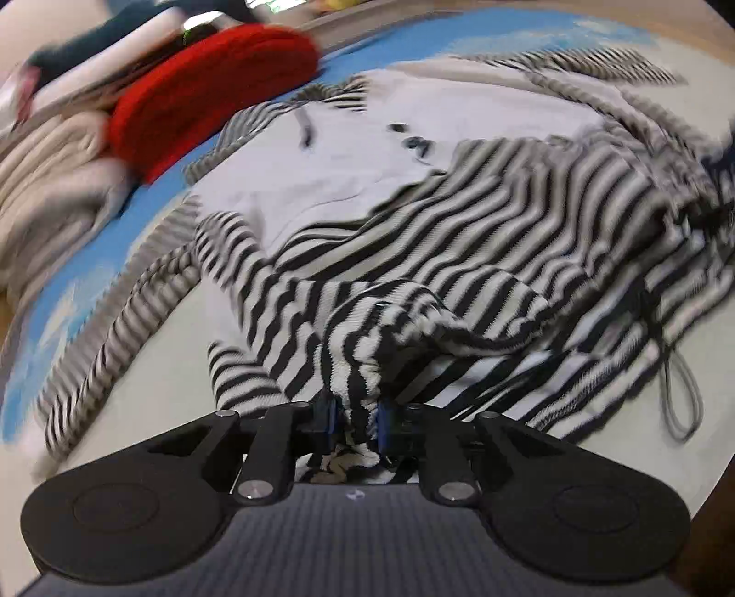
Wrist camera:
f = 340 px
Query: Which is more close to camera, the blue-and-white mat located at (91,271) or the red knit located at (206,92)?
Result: The blue-and-white mat
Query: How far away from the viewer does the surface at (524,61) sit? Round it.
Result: 38 centimeters
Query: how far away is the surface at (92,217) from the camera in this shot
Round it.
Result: 68 centimeters
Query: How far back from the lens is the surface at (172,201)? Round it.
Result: 58 centimeters
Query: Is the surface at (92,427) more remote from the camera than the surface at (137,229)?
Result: No
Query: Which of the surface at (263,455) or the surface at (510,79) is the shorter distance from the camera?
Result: The surface at (263,455)
